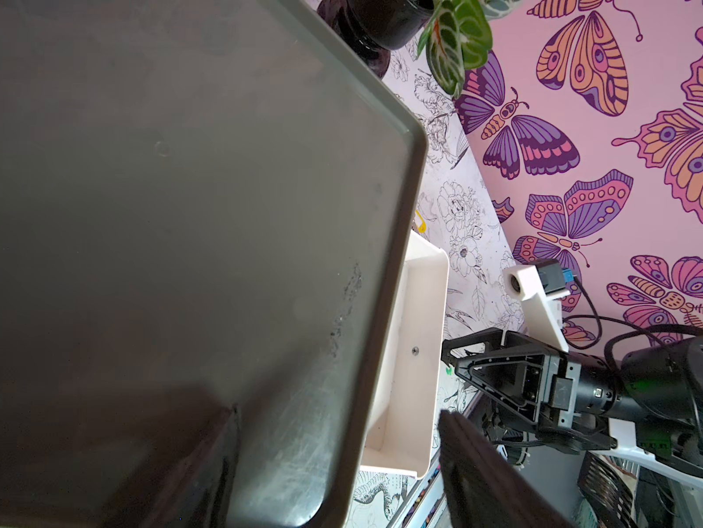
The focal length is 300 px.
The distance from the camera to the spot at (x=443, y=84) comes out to 26.5 centimetres.
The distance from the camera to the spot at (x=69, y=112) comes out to 8.7 centimetres.
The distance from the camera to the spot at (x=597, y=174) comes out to 56.9 centimetres.
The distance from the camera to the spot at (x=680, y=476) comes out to 28.4 centimetres.
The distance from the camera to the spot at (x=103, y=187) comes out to 8.9 centimetres.
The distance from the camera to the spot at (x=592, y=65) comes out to 51.7 centimetres.
